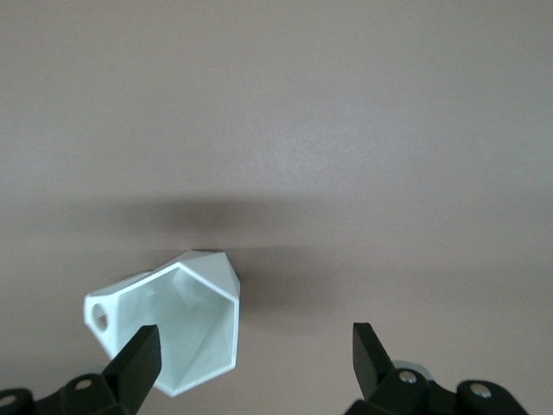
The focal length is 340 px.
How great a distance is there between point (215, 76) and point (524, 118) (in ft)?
0.913

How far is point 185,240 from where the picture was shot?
302 mm

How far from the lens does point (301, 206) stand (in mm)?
301

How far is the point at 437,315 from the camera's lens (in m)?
0.314

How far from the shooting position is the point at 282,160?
0.297 metres

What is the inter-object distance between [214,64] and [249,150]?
0.080m

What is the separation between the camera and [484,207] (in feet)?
1.002

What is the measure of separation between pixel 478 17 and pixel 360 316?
0.287 m

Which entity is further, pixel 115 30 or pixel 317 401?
pixel 317 401

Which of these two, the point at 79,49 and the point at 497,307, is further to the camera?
the point at 497,307

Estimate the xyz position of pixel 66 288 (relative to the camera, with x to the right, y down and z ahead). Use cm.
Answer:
(-19.5, 7.3, 30.3)

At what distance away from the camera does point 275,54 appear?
0.948 ft

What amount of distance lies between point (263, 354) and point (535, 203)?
0.289 meters

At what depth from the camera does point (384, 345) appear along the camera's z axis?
315mm

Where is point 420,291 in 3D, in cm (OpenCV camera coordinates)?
(13.2, 7.8, 31.1)

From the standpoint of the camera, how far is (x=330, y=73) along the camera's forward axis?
0.956ft

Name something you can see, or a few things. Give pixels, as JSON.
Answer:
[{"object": "cup", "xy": [186, 320]}]
